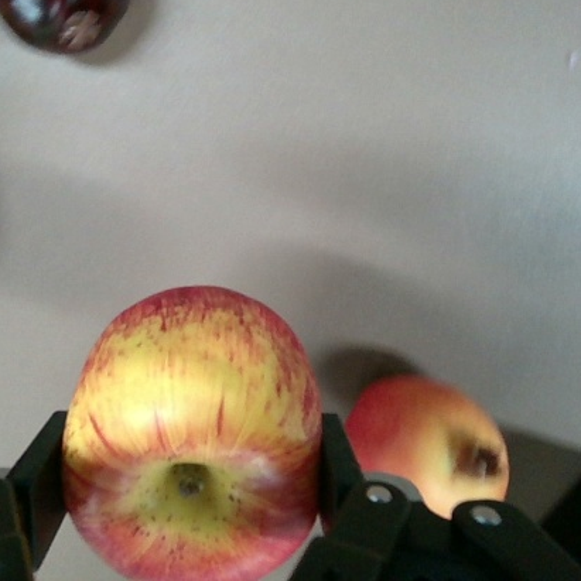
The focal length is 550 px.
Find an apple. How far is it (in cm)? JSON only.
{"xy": [191, 440], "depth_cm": 12.0}
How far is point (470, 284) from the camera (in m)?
0.284
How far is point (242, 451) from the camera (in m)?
0.121
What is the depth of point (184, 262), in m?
0.294
